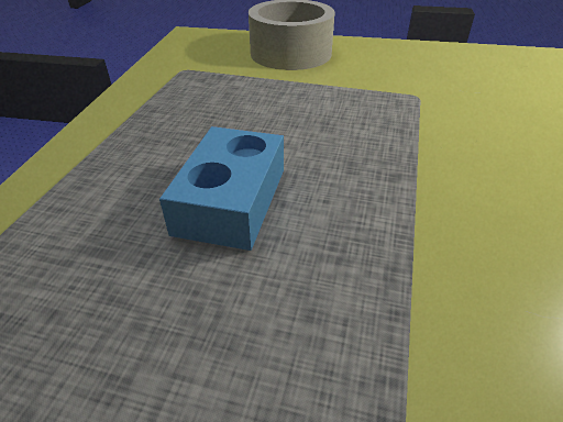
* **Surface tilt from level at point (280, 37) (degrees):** 90
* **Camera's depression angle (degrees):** 42
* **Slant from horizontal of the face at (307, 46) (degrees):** 90
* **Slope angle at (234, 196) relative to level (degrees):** 0
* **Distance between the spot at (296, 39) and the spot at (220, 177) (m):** 0.236
